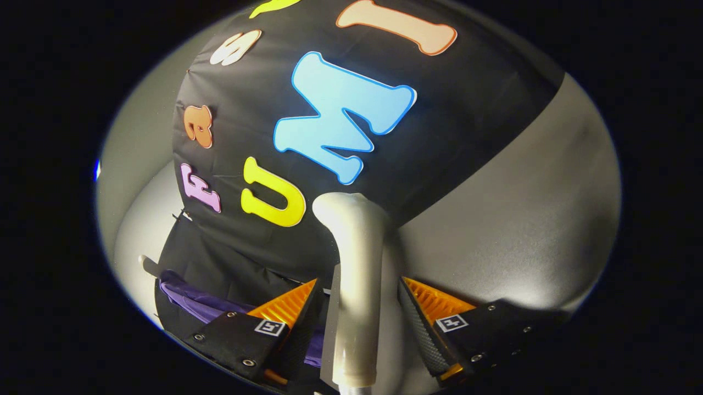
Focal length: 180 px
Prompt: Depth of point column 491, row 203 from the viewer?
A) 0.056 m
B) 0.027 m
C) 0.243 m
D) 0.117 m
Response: D)

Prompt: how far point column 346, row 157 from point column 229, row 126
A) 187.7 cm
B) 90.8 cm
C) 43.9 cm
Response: C)

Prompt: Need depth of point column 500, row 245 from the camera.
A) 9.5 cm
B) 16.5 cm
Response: A)

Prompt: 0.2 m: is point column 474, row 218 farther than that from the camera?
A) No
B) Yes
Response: A)

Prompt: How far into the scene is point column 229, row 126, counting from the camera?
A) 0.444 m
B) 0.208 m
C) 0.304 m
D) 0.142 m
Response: A)

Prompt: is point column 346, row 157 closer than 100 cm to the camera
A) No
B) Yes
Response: B)

